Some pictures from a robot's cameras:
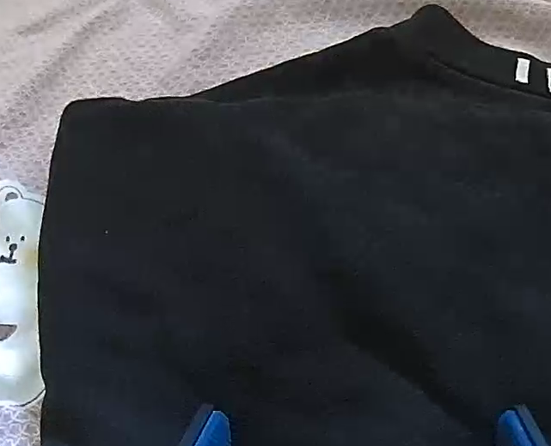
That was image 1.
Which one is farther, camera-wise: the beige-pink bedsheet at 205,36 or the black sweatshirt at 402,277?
beige-pink bedsheet
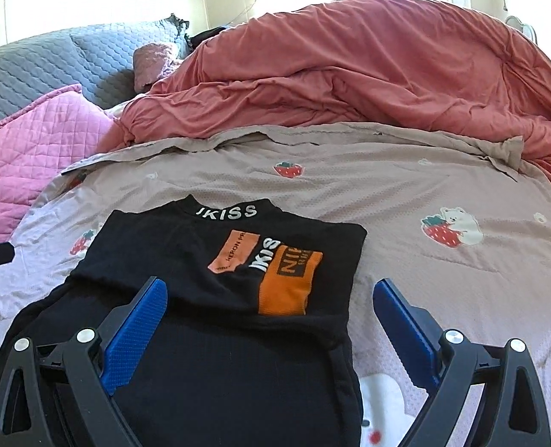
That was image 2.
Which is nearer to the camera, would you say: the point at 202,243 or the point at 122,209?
point at 202,243
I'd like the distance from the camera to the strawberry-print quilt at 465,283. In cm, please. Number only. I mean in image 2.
23.5
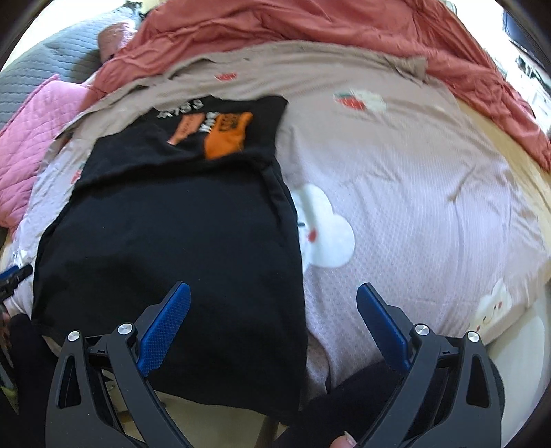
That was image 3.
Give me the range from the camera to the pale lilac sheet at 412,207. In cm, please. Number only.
19.2
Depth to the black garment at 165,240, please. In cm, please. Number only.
18.3
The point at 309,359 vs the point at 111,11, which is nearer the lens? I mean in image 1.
point at 309,359
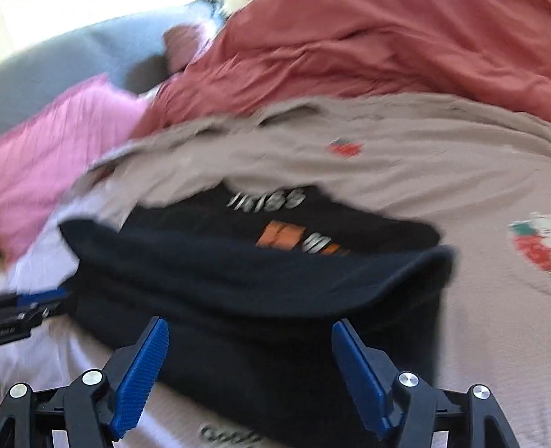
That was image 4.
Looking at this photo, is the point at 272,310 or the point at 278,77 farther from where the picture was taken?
point at 278,77
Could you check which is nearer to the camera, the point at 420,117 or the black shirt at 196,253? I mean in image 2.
black shirt at 196,253
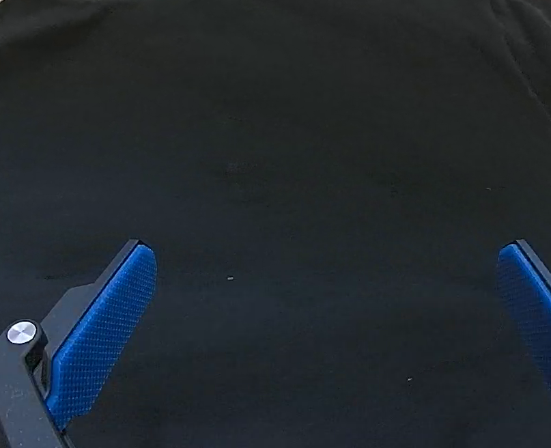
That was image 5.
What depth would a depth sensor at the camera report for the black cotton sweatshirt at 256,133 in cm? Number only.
16.2
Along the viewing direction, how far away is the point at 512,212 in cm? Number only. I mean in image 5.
14.4
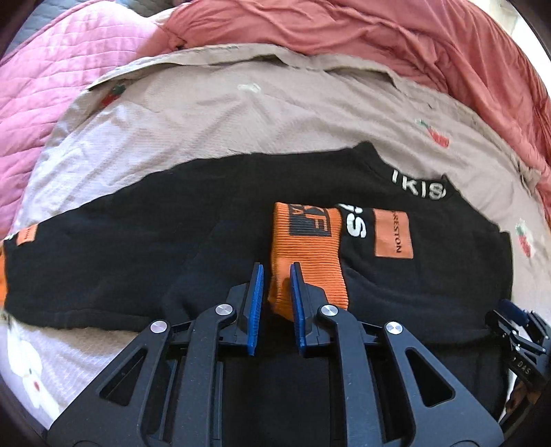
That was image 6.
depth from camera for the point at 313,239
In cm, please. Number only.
14.3
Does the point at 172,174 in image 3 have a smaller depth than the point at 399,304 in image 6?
No.
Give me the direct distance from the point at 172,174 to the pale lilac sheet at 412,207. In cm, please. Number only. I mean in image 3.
28.6
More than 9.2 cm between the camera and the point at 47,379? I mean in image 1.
Yes.
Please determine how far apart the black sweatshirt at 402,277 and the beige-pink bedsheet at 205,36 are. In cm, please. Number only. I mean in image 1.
16.0
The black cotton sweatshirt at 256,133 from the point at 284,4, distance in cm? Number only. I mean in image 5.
7.1
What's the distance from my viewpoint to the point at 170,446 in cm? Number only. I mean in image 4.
13.5
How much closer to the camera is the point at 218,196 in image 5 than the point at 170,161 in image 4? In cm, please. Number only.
38.5
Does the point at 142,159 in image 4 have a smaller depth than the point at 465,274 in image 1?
No.
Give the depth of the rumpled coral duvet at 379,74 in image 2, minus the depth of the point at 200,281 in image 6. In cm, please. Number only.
41.9
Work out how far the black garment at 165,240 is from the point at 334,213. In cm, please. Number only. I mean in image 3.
16.4
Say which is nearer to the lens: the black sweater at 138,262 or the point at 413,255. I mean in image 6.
black sweater at 138,262
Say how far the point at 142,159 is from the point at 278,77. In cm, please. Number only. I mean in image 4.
35.3
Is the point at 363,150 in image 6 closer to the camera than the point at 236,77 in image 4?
Yes.
